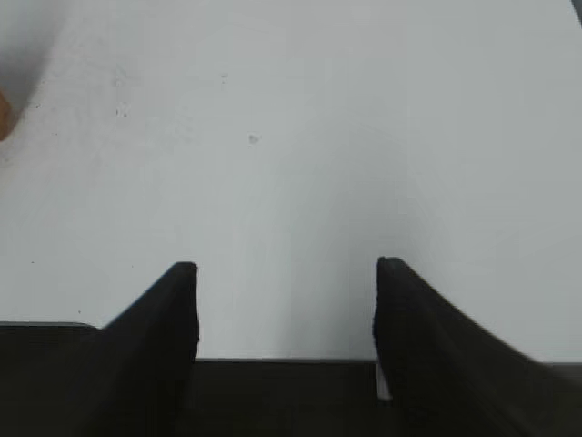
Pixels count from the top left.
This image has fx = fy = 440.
Operator: camera to the spot at pixel column 449, row 207 distance pls
Report lengths in mm. Use a full sentence.
Robot: The picture puts the spot at pixel column 449, row 207 at a depth of 355 mm.
Operator: Guess how far the spot at pixel column 115, row 348 is from the lens. Report lengths in mm. Use a full sentence.
Robot: The camera is separated from the spot at pixel column 115, row 348 by 78 mm.
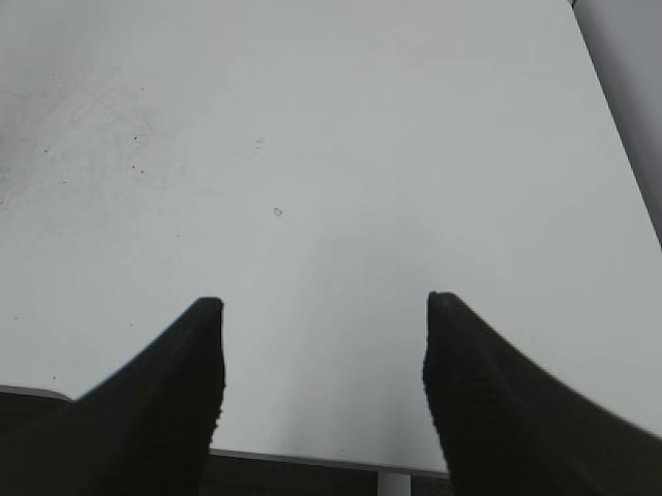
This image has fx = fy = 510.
Operator: camera to the spot at pixel column 6, row 258 distance pls
Report lengths in mm. Use a full sentence.
Robot: The picture puts the spot at pixel column 6, row 258 at a depth of 373 mm.
Operator: Guess how far the spot at pixel column 203, row 59 is from the lens. Report lengths in mm. Use a full sentence.
Robot: The camera is separated from the spot at pixel column 203, row 59 by 525 mm.
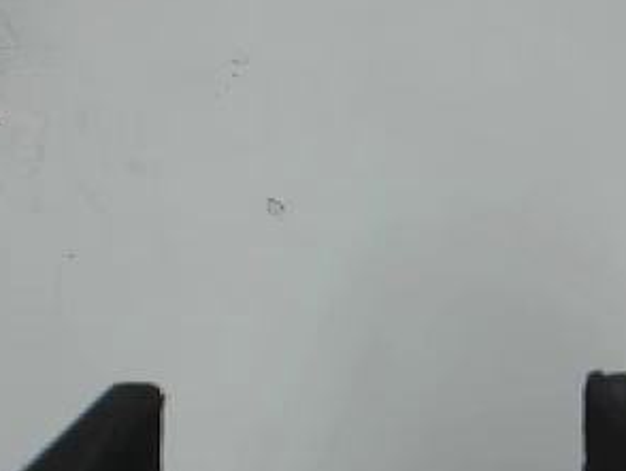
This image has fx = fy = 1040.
Operator: camera to the spot at pixel column 541, row 455 distance pls
Report lengths in mm. Use a full sentence.
Robot: The picture puts the spot at pixel column 541, row 455 at a depth of 352 mm.
Operator: Guess how far the spot at pixel column 492, row 354 is from the lens. Report lengths in mm. Use a full sentence.
Robot: The camera is separated from the spot at pixel column 492, row 354 by 375 mm.
